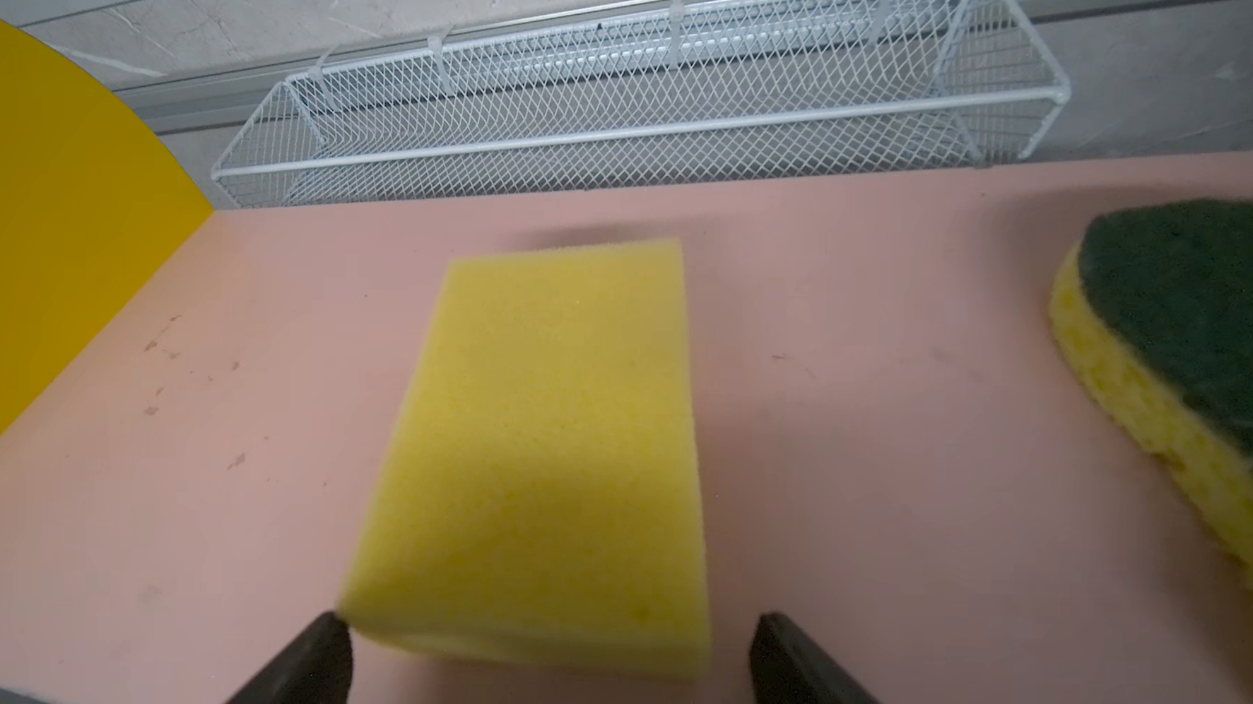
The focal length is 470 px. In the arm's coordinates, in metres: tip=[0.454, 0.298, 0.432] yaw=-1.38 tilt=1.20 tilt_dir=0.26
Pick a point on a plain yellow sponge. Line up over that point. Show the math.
Plain yellow sponge: pixel (537, 452)
Where the gripper would land: (562, 633)
Offset right in the picture: about -0.002 m
Offset up in the picture: about 0.027 m
Picture right, in the arm's axes = (cos(yaw), sin(yaw)) = (cos(-1.38), sin(-1.38)) = (0.190, -0.982)
Picture up, in the arm's axes = (-sin(yaw), cos(yaw)) = (0.982, 0.190)
Move = offset right * picture right + offset up * picture up = -0.002 * (0.190, -0.982) + 0.027 * (0.982, 0.190) = (0.026, 0.007) m
New position = tip + move = (0.454, 0.298) + (0.026, 0.007) = (0.480, 0.305) m
Distance to move = sqrt(0.026^2 + 0.007^2) = 0.027 m
Already lined up (within 0.02 m)? 0.027 >= 0.02, so no
